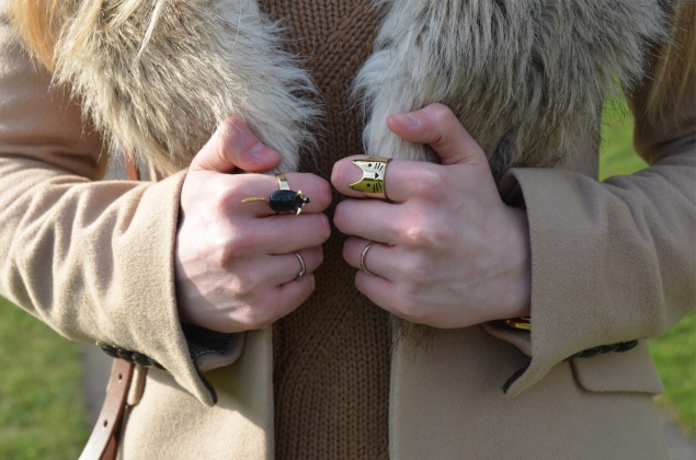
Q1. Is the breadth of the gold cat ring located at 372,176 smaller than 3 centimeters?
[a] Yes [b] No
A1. a

